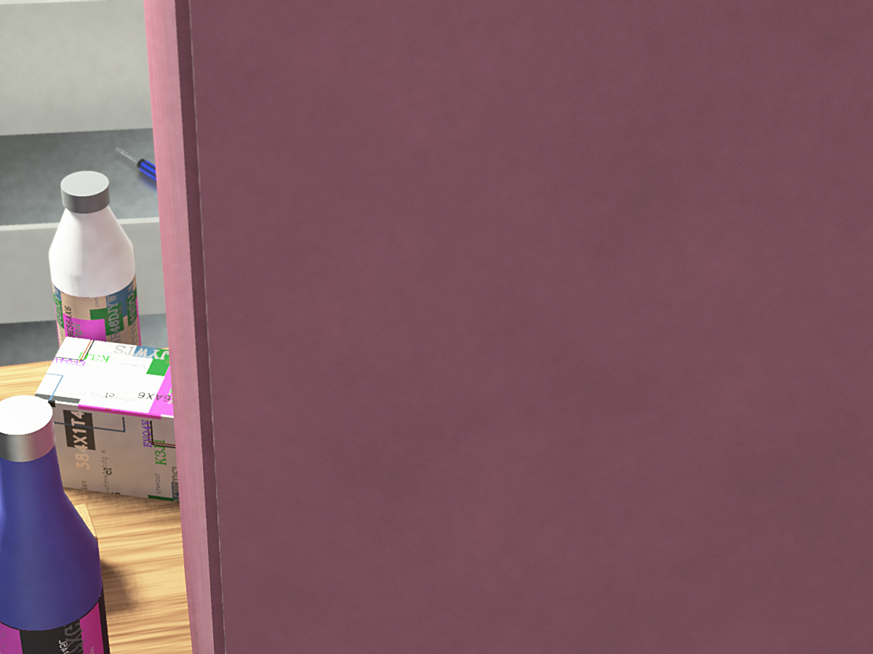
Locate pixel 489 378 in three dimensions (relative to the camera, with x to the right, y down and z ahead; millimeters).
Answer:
(16, 15, 547)

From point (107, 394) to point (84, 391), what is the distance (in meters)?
0.015

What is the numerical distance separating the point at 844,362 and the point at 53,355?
6.699 feet

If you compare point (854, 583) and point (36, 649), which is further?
point (36, 649)

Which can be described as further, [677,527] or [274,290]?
[677,527]

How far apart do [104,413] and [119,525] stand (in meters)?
0.074

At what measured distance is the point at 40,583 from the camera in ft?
3.054

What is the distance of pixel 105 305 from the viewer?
1.207 metres

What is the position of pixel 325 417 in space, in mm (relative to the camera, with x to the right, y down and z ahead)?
(-32, 26, 544)

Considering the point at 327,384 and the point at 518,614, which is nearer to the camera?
the point at 327,384

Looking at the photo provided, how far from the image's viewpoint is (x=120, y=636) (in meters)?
1.102

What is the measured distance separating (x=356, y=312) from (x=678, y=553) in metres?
0.149

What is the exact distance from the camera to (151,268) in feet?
8.824

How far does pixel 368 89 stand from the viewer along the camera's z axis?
0.482 metres

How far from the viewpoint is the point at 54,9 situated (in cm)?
332.9

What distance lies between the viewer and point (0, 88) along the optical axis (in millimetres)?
3097

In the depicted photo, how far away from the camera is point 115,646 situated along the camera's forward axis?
1095 mm
